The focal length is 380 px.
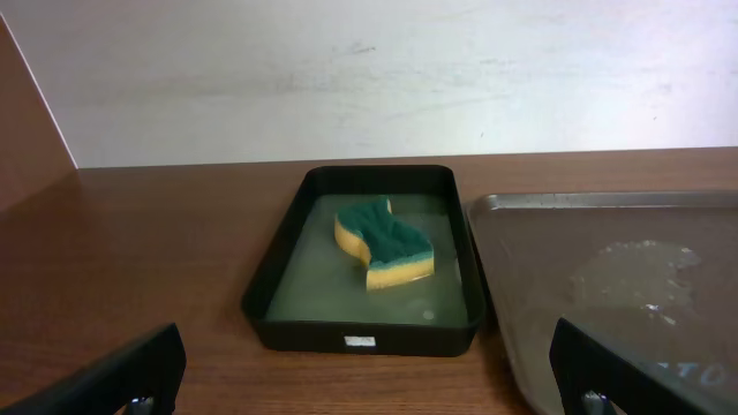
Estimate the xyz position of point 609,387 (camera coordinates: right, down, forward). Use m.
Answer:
(0.048, 0.036, 0.074)

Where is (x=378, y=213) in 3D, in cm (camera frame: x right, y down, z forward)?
(0.9, 0.5, 40.7)

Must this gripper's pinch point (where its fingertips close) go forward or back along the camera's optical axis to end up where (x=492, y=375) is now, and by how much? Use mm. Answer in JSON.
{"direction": "forward", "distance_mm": 176}

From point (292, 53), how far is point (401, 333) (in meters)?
0.44

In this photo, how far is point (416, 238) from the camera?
1.197ft

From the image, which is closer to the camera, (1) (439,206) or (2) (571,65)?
(1) (439,206)

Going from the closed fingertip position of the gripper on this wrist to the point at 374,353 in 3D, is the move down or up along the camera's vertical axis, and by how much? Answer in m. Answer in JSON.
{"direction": "down", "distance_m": 0.078}

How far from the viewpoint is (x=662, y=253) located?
375 millimetres

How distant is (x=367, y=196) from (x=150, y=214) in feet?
0.96

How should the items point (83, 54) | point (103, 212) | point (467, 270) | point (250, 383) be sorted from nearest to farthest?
point (250, 383) → point (467, 270) → point (103, 212) → point (83, 54)

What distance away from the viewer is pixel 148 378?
80 millimetres

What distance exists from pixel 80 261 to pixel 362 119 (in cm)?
41.3

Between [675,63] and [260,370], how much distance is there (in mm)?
671

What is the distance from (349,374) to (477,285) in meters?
0.12

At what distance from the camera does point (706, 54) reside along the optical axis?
1.733ft

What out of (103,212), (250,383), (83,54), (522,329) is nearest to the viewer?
(250,383)

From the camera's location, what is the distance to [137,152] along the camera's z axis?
2.093 feet

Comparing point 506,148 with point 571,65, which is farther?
point 506,148

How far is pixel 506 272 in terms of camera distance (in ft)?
1.19

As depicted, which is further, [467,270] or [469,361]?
[467,270]

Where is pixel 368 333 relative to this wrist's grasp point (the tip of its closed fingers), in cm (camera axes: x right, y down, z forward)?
(-0.1, 5.8, 18.0)

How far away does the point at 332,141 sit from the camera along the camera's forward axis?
0.61 meters

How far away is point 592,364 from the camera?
78mm

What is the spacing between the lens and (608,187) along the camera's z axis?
498 mm

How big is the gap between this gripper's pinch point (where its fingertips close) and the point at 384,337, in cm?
19.1

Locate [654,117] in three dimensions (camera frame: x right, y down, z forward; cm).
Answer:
(44.1, -14.3, 57.5)

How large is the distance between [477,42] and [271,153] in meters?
0.36
